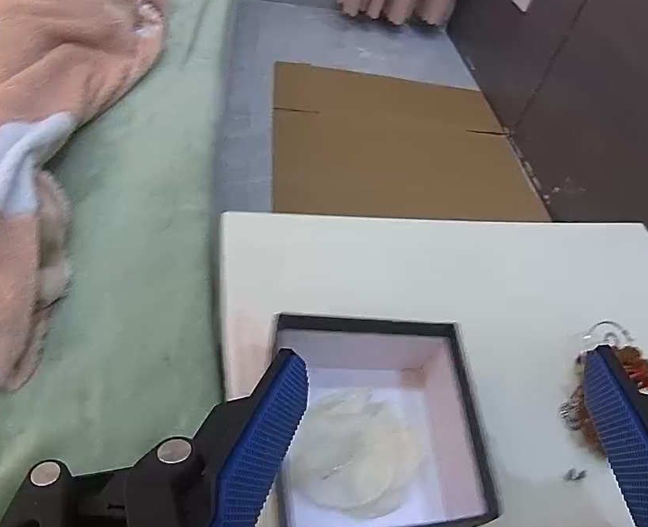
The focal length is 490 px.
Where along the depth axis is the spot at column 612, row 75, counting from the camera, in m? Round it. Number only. 0.90
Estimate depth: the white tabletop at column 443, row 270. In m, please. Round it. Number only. 0.38
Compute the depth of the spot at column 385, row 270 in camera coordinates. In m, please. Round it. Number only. 0.36
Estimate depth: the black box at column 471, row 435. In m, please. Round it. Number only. 0.24
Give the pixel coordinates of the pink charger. No pink charger in view.
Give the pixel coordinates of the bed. column 145, row 215
